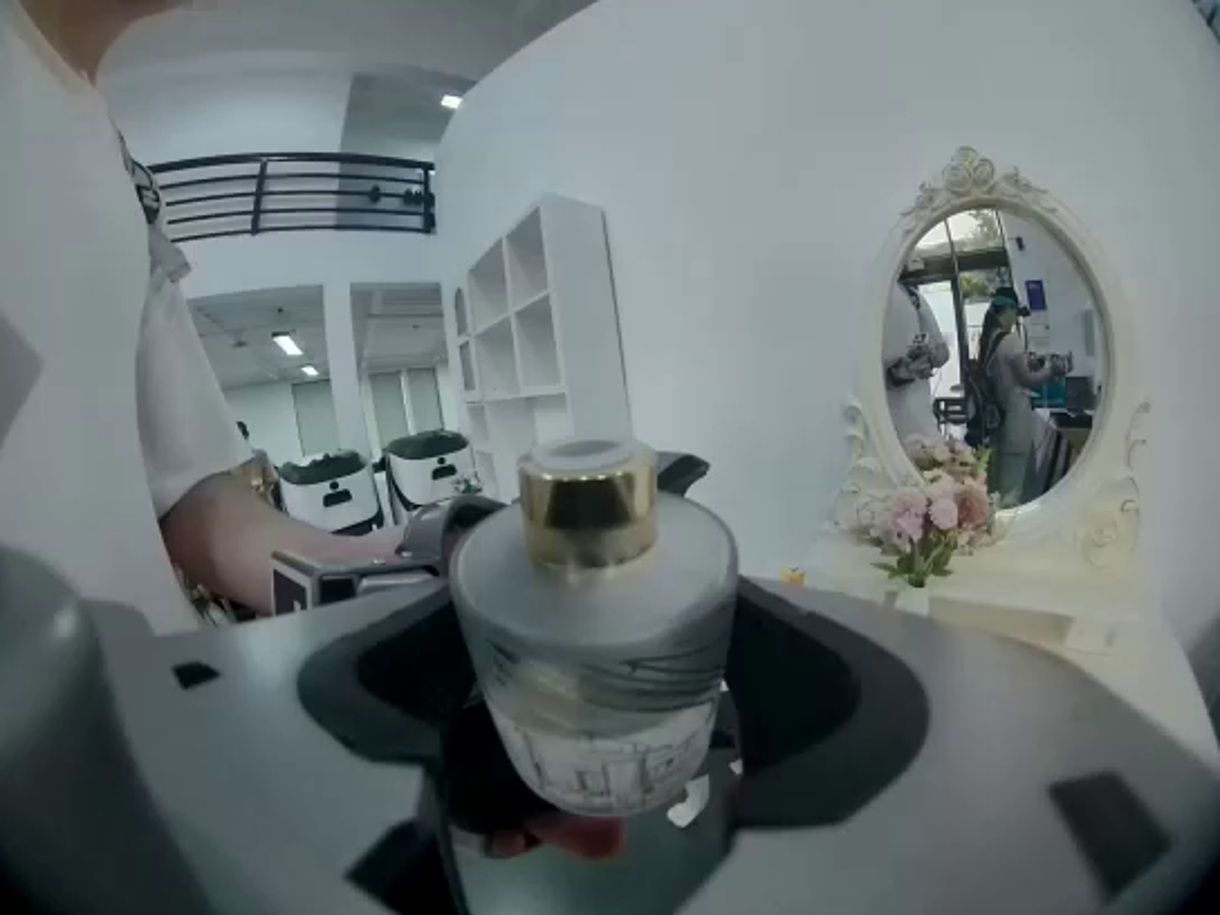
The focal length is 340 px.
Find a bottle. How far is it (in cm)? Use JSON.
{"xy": [593, 599], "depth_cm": 6.1}
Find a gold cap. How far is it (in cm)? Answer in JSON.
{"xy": [588, 492], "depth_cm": 5.9}
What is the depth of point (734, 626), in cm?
7.0
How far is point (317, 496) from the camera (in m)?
1.49
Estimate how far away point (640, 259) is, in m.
0.99
